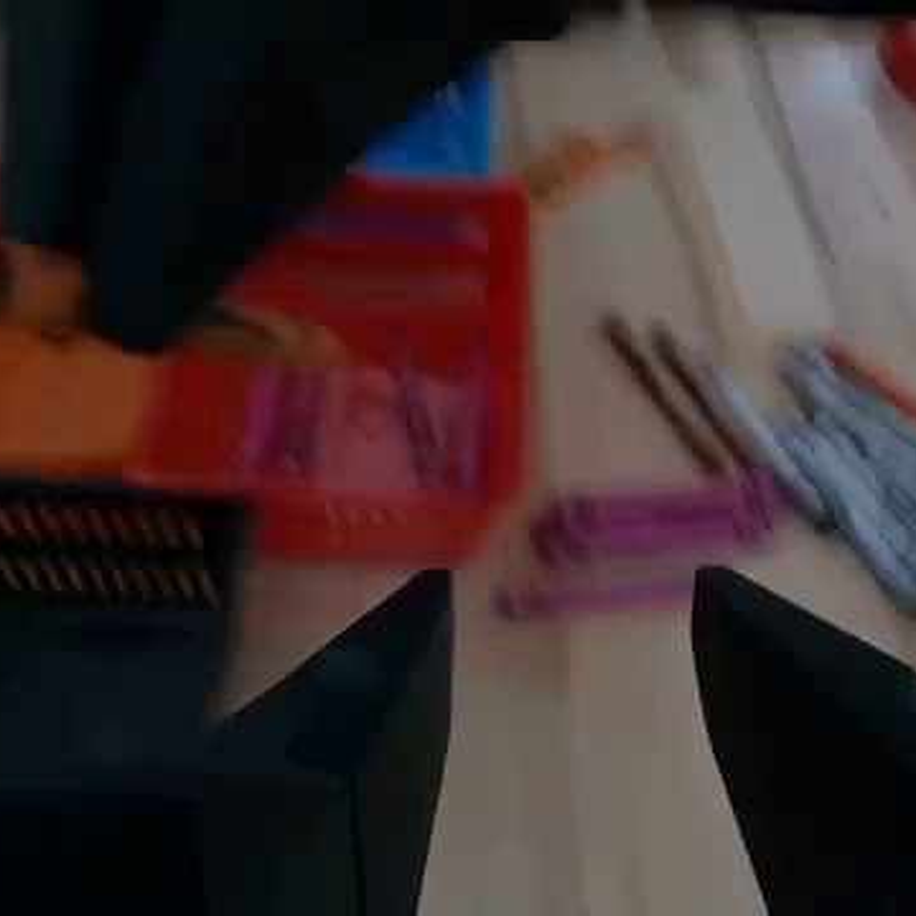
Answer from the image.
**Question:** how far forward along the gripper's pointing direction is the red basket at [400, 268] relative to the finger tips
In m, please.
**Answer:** That'd be 0.250 m.

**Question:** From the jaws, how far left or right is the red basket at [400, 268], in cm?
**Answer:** That's 5.2 cm to the left.

